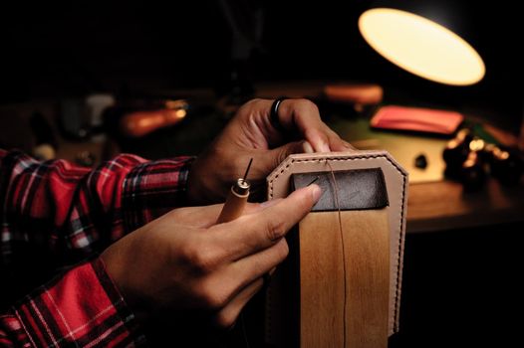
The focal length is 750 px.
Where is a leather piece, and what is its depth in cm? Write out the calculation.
Pixel: (393, 212)
Edges: (342, 152), (390, 333)
Apparent span = √((390 − 342)² + (333 − 152)²) = 187 px
Actual span ≈ 14.9 cm
Depth = focal length × actual span ÷ apparent span = 750 × 14.9 ÷ 187 = 59.8 cm
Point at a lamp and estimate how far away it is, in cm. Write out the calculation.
Pixel: (421, 46)
Edges: (360, 17), (483, 76)
Apparent span = √((483 − 360)² + (76 − 17)²) = 136 px
Actual span ≈ 17.4 cm
Depth = focal length × actual span ÷ apparent span = 750 × 17.4 ÷ 136 = 96.0 cm
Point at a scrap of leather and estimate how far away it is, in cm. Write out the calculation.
Pixel: (347, 189)
Edges: (292, 185), (387, 192)
Apparent span = √((387 − 292)² + (192 − 185)²) = 95 px
Actual span ≈ 7.4 cm
Depth = focal length × actual span ÷ apparent span = 750 × 7.4 ÷ 95 = 58.4 cm
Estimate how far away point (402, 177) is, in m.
0.593
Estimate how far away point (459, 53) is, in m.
0.936
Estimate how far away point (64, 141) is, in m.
1.145
